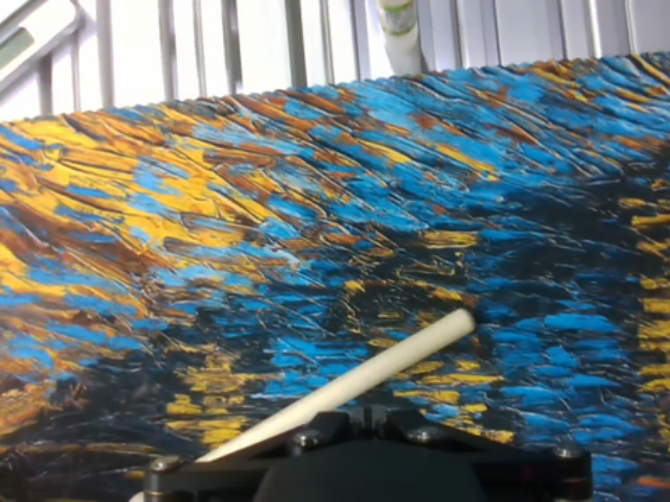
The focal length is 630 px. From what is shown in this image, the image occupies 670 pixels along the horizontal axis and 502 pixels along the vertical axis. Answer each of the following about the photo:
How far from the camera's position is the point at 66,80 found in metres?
0.404

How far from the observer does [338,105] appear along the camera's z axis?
382 millimetres

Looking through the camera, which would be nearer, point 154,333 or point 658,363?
point 658,363

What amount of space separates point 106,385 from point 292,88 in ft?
0.686

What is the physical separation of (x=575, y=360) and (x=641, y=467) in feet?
0.227

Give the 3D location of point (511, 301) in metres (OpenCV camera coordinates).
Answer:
(0.103, 0.030, 0.363)

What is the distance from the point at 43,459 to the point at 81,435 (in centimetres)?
2.6

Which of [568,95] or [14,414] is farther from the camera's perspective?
[14,414]

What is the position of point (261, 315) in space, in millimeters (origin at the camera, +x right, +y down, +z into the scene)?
(-43, 38, 379)

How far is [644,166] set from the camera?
359 millimetres

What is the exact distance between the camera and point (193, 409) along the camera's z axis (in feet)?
1.244

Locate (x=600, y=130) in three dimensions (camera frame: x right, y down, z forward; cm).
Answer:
(15.7, -7.1, 36.3)

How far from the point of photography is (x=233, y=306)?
38.1cm

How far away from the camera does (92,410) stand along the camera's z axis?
1.267 ft

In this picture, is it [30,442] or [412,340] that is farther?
[30,442]

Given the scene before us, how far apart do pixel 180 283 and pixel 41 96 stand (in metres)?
0.146

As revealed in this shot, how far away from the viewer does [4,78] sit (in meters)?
0.399

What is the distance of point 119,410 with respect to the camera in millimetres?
384

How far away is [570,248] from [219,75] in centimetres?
23.6

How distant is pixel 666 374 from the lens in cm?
35.0

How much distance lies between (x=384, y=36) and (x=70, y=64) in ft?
0.642
